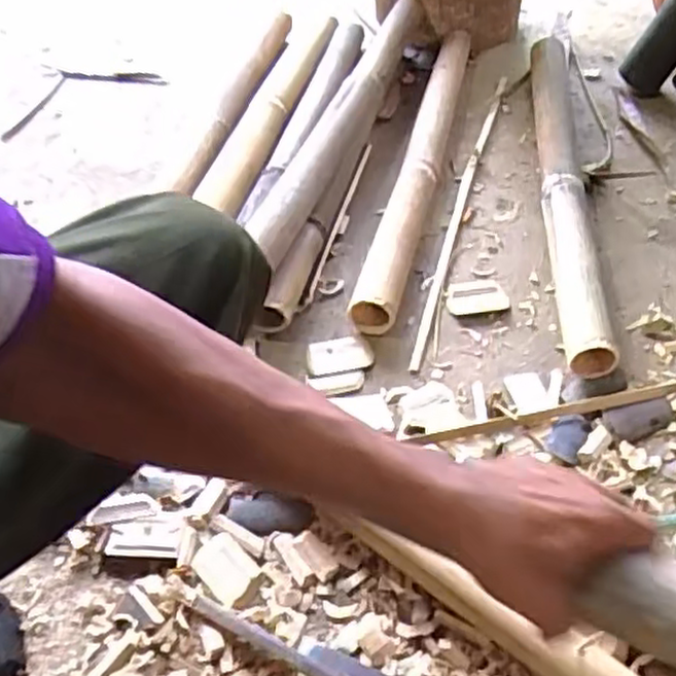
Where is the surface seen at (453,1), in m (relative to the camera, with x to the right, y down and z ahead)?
(0.181, -0.529, 1.116)

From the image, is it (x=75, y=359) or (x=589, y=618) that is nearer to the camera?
(x=75, y=359)

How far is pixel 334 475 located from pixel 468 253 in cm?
52.1

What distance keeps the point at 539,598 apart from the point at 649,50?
0.89m

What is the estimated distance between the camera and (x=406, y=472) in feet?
1.31

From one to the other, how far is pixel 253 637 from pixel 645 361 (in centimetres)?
45.6

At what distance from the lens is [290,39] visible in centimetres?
121.9

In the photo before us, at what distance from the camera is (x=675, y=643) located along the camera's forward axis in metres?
0.41

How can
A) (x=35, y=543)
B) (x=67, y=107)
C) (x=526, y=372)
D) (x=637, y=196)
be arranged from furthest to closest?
(x=67, y=107)
(x=637, y=196)
(x=526, y=372)
(x=35, y=543)

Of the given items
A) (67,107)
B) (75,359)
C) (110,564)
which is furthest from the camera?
(67,107)

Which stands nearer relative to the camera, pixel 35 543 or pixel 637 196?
pixel 35 543

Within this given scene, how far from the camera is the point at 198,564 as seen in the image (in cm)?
64.1

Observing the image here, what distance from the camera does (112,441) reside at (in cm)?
38.4

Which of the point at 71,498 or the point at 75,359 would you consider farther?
the point at 71,498

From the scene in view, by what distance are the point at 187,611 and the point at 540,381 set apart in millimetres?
381

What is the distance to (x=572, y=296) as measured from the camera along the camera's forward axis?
2.435ft

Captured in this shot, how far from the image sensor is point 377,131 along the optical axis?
3.445 ft

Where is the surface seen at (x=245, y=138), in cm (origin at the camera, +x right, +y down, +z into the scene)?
(-12.0, -26.3, 96.9)

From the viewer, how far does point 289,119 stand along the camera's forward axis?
1.00m

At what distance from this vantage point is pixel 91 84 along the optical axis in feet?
3.86

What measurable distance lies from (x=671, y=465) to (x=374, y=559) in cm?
28.3

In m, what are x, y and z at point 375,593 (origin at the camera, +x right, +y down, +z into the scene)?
(0.032, 0.202, 0.612)

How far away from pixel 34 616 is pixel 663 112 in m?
0.98
